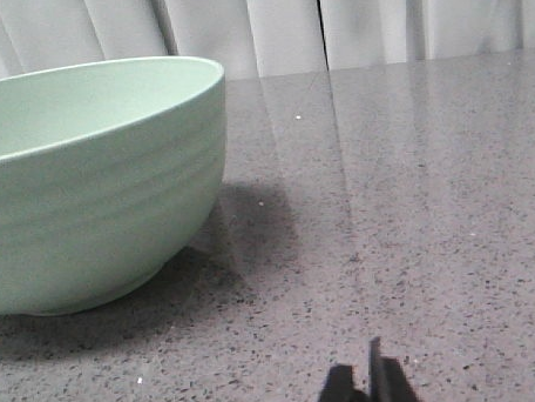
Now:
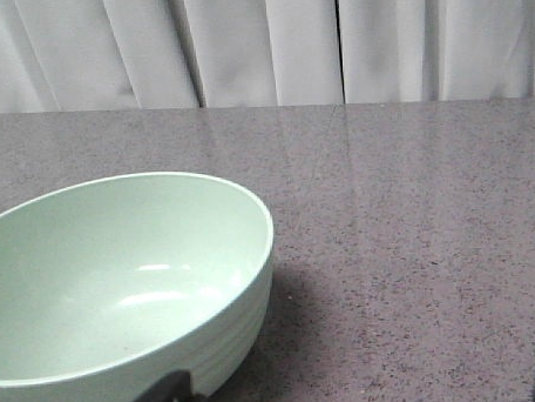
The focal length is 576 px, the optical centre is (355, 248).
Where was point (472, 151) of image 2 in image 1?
[461, 87]
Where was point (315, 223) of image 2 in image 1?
[292, 150]
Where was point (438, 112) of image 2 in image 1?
[425, 66]
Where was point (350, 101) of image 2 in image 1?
[333, 67]
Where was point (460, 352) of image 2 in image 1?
[452, 227]
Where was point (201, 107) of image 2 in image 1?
hidden
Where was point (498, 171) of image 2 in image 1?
[489, 97]
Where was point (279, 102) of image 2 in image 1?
[260, 73]
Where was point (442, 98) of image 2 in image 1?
[429, 57]
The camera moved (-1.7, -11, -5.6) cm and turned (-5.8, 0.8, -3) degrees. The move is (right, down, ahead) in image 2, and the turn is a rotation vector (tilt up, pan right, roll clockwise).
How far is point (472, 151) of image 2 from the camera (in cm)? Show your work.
Match in image 1: (461, 87)
Lens distortion: small
Without the rotation = (461, 87) rotated by (5.8, -0.8, 3) degrees = (466, 28)
Shift in y = 28 − 151 = -123 px
Pixels from centre = 28 − 248 = -220 px
Depth = (focal length × move down − pixels from centre × move ahead) / shift = (576 × (-11) − (-220) × (-5.6)) / (-123) = (-6336 − 1232) / (-123) = -7568 / (-123) = 61.5 cm
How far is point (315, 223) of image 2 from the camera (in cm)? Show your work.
Match in image 1: (292, 150)
Lens distortion: small
Without the rotation = (292, 150) rotated by (5.8, -0.8, 3) degrees = (289, 85)
Shift in y = 85 − 223 = -138 px
Pixels from centre = 85 − 248 = -163 px
Depth = (focal length × move down − pixels from centre × move ahead) / shift = (576 × (-11) − (-163) × (-5.6)) / (-138) = (-6336 − 912.8) / (-138) = -7248.8 / (-138) = 52.5 cm
